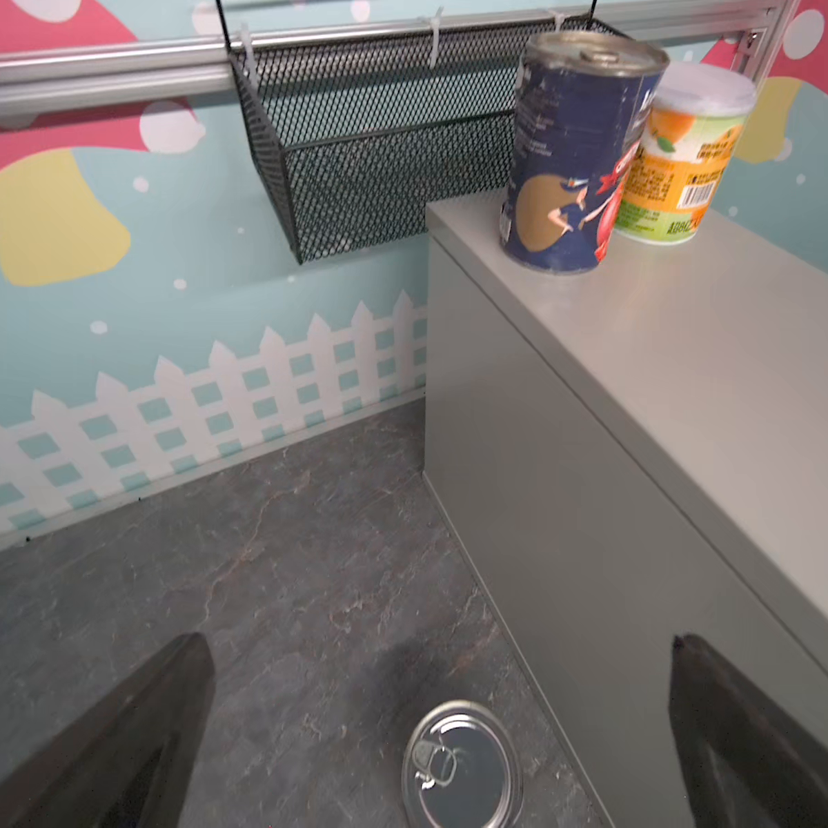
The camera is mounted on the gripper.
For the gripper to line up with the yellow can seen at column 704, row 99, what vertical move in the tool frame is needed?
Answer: 11 centimetres up
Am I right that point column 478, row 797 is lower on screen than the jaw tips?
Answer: Yes
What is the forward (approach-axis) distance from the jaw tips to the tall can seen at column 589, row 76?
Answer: 21 centimetres
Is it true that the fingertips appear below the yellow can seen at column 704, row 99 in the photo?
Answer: Yes
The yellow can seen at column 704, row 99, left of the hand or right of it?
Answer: Right
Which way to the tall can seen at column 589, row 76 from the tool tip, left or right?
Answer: Right
